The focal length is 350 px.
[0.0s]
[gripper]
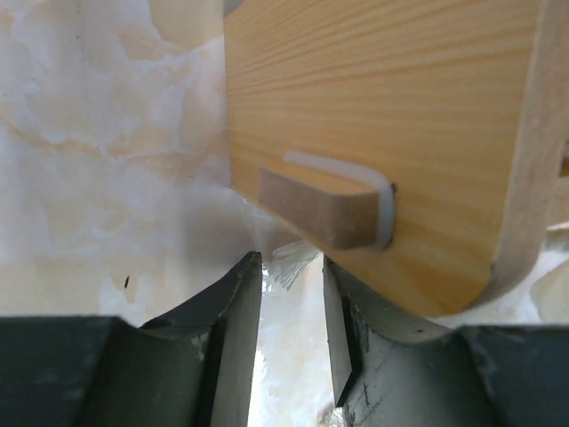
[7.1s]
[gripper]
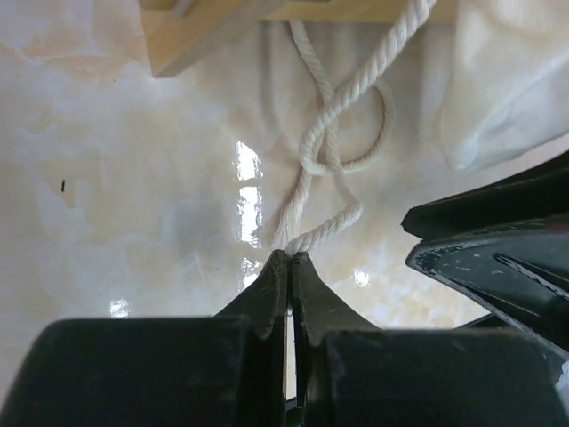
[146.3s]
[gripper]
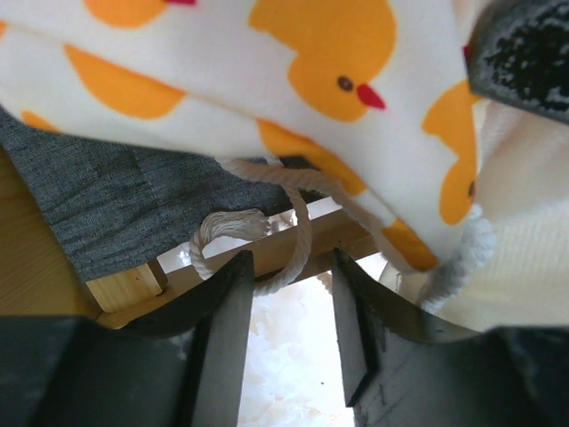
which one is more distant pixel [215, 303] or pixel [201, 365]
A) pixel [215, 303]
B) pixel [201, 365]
A

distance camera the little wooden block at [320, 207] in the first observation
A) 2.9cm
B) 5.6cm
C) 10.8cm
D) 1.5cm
B

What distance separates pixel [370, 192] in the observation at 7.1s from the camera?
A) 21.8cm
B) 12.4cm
A

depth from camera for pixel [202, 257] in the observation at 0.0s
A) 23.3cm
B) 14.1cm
B

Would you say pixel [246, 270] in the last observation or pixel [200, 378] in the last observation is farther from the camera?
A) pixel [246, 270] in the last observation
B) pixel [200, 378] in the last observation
A

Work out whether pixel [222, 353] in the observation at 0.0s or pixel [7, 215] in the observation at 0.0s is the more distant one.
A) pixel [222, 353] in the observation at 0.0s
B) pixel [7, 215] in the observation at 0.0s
B

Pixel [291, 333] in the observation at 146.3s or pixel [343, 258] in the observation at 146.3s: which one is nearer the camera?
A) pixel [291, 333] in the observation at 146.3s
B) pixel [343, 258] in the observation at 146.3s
B

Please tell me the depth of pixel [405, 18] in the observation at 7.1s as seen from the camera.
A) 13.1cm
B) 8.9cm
B

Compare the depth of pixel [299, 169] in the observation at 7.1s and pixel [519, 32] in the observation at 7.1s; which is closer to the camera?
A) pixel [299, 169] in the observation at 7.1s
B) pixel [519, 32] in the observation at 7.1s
B

